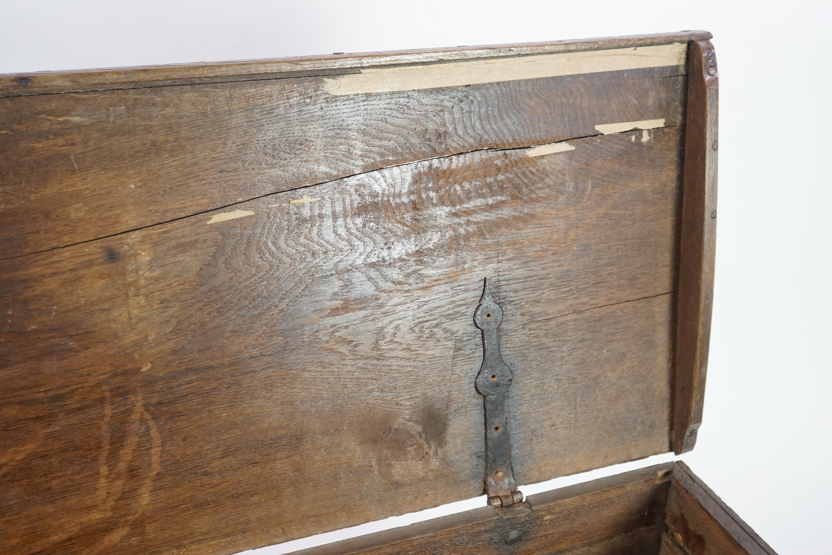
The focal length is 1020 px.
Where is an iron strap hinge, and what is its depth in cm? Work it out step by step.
Pixel: (495, 407)
Opposite edges: (487, 279), (502, 505)
Span in pixels = √((502 − 487)² + (505 − 279)²) = 226 px
Actual span ≈ 27.2 cm
Depth = focal length × actual span / span in pixels = 1020 × 27.2 / 226 = 122.8 cm
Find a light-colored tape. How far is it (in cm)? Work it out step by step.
Pixel: (506, 70)
Opposite edges: (323, 85), (685, 52)
Span in pixels = √((685 − 323)² + (85 − 52)²) = 364 px
Actual span ≈ 40.1 cm
Depth = focal length × actual span / span in pixels = 1020 × 40.1 / 364 = 112.4 cm
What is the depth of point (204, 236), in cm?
107.9
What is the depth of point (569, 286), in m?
1.219
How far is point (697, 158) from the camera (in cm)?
119.0
